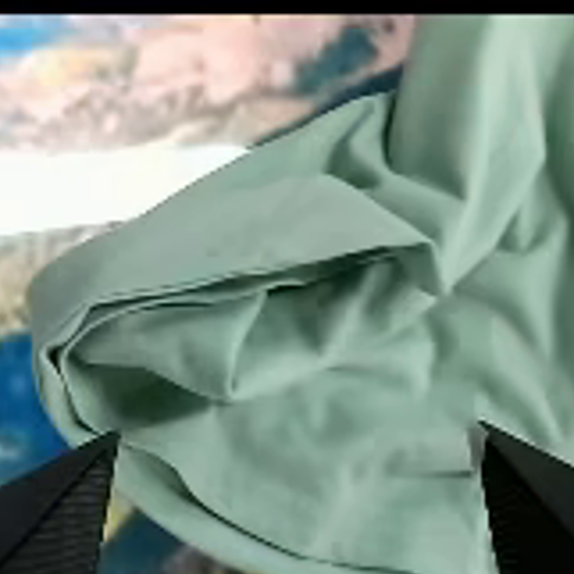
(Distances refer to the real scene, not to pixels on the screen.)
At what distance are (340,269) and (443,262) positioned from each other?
0.137 ft

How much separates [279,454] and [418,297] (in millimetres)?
87

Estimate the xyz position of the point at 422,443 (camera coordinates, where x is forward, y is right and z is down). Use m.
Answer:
(0.364, 0.058, 0.067)

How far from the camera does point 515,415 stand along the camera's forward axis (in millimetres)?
376

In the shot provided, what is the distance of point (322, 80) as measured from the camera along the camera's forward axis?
1.401 feet

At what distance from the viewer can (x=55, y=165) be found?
14.04 inches

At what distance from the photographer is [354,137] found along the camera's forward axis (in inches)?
14.90

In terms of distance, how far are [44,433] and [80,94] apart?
142 millimetres

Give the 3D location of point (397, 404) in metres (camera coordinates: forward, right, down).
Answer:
(0.365, 0.047, 0.051)

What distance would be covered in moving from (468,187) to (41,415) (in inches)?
7.82

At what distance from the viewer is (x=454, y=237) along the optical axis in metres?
0.349

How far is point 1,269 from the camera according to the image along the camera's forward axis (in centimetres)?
34.2

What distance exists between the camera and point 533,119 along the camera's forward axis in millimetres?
402

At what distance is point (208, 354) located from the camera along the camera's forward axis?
313 mm

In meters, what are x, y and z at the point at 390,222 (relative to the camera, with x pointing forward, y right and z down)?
(0.334, 0.040, -0.025)

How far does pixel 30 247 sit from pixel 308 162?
123 mm

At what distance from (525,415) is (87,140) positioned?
8.83 inches

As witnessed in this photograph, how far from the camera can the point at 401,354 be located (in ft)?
1.218
